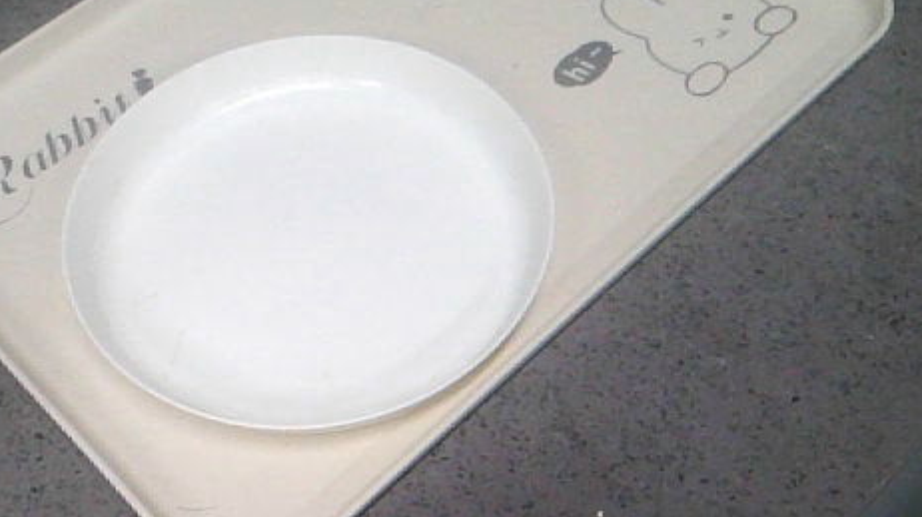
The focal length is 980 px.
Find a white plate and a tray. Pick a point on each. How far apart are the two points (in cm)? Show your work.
White plate: pixel (310, 228), depth ≈ 38.4 cm
Tray: pixel (651, 74), depth ≈ 41.5 cm
Difference in the image plane ≈ 15.8 cm
Depth difference = 41.5 - 38.4 = 3.1 cm
Distance = √(difference in the image plane² + depth difference²) = √(15.8² + 3.1²) = 16.1 cm
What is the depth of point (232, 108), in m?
0.41
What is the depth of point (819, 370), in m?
0.34
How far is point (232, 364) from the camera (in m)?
0.36
